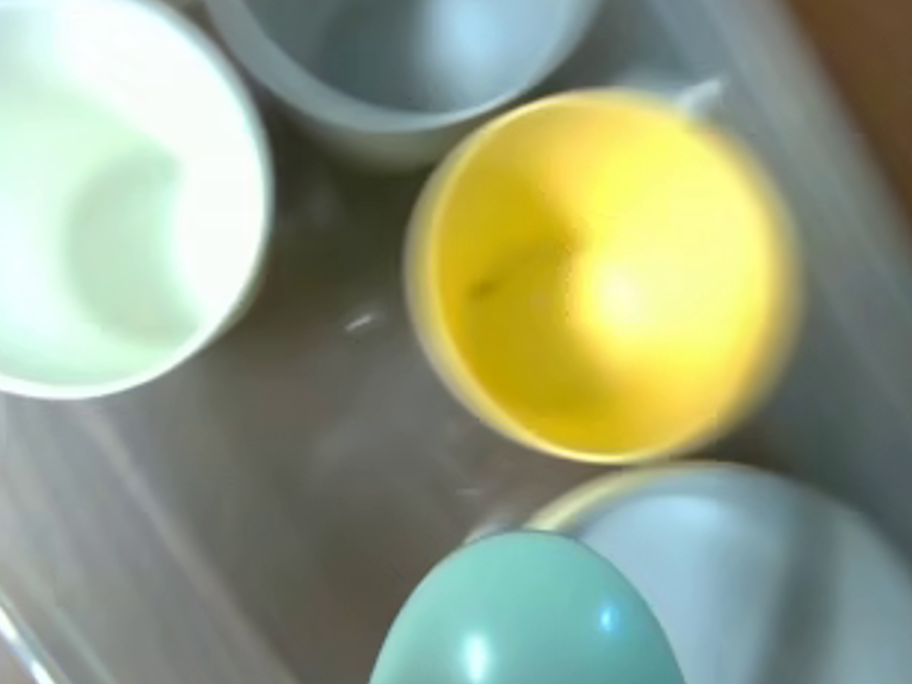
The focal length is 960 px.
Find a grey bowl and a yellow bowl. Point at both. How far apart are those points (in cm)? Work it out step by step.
Grey bowl: pixel (398, 37), depth ≈ 26.9 cm
Yellow bowl: pixel (602, 265), depth ≈ 27.4 cm
Gap in the image plane ≈ 8.6 cm
Depth gap = 27.4 - 26.9 = 0.5 cm
Distance = sqrt(gap in the image plane^2 + depth gap^2) = sqrt(8.6^2 + 0.5^2) = 8.6 cm
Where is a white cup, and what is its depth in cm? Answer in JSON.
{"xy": [57, 149], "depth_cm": 19.6}
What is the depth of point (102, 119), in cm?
19.5
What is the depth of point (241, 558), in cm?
27.5
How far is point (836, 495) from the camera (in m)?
0.299
